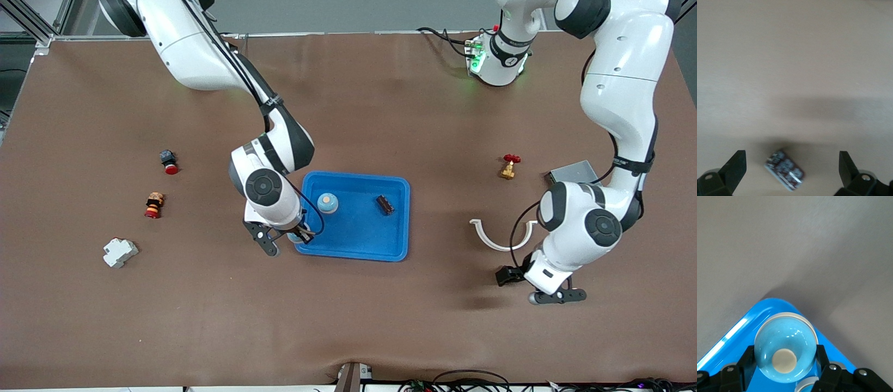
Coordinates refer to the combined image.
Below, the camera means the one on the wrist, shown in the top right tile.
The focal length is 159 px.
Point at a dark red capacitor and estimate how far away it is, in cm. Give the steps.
Location: (784, 170)
Opposite edges: (771, 154), (799, 186)
Size in pixels = √((799 − 771)² + (186 − 154)²) = 43 px
Physical size ≈ 5.2 cm
Depth = focal length × physical size ÷ size in pixels = 159 × 5.2 ÷ 43 = 19.2 cm
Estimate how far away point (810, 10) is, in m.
0.228
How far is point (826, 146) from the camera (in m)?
0.223
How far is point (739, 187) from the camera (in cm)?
21.3
